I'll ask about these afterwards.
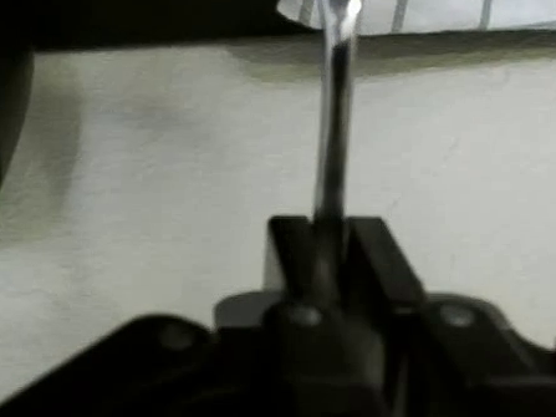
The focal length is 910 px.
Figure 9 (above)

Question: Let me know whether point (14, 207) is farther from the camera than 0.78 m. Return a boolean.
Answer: False

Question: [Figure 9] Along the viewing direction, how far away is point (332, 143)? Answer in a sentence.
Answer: Its depth is about 0.169 m.

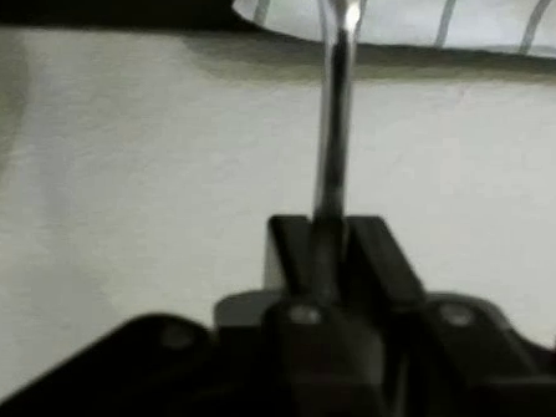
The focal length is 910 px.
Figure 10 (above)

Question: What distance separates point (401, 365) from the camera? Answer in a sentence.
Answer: It's 0.136 m away.

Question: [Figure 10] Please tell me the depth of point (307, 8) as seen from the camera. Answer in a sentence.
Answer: Point (307, 8) sits about 0.360 m away.

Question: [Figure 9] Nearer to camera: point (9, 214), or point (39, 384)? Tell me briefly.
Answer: Point (39, 384), it seems.

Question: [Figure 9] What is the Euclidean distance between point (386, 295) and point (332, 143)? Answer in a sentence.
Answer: They're about 0.038 m apart.

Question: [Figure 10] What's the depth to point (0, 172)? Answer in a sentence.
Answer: Its depth is about 0.364 m.

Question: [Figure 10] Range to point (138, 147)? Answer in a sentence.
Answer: The depth is 0.383 m.

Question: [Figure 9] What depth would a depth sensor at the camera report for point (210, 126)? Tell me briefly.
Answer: Roughly 0.401 m.

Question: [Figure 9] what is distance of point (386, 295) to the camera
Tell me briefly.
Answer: Maybe 0.141 m.

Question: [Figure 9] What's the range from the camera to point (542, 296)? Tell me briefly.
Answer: About 0.374 m from the camera.

